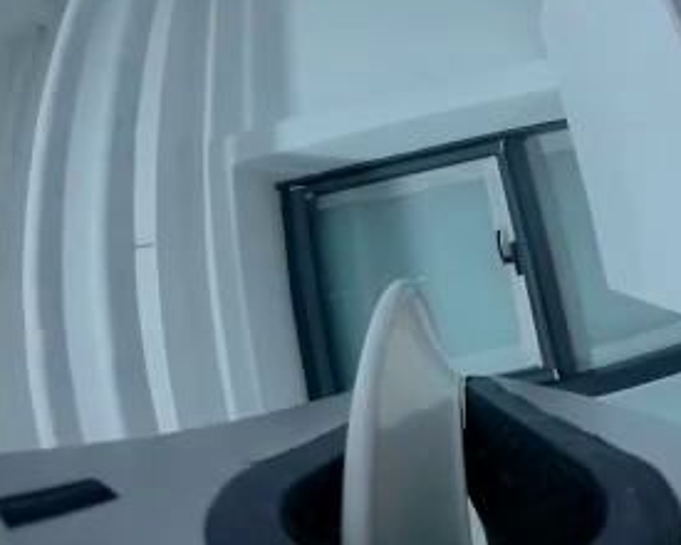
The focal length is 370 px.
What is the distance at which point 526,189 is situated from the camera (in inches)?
43.21

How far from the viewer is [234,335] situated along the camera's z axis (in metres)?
1.176

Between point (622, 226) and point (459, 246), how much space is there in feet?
2.128

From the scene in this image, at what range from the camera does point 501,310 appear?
3.917ft

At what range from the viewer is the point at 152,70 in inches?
45.42

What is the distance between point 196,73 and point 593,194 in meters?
1.399

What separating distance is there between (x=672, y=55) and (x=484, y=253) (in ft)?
3.127

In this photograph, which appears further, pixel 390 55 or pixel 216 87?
pixel 216 87

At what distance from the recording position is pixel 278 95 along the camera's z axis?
3.853 ft

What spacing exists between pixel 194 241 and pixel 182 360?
370mm

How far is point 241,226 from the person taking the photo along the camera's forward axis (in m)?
1.192

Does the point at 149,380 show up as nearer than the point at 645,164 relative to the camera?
No

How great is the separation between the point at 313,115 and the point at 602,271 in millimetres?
1079

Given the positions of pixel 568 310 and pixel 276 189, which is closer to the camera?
pixel 568 310

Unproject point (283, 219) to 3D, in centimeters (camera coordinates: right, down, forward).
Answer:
(-21.6, -19.5, 142.7)

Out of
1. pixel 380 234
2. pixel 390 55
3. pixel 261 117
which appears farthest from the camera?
pixel 380 234

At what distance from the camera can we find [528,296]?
3.717ft

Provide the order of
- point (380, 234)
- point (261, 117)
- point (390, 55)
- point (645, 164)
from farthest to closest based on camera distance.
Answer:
point (380, 234) → point (261, 117) → point (390, 55) → point (645, 164)

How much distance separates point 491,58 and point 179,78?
42.67 inches

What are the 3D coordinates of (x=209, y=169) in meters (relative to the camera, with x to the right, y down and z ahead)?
(-0.434, -0.318, 1.209)

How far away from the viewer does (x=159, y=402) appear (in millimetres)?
1075

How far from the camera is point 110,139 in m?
0.992

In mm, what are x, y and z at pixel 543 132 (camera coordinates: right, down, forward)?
(682, -474, 1084)
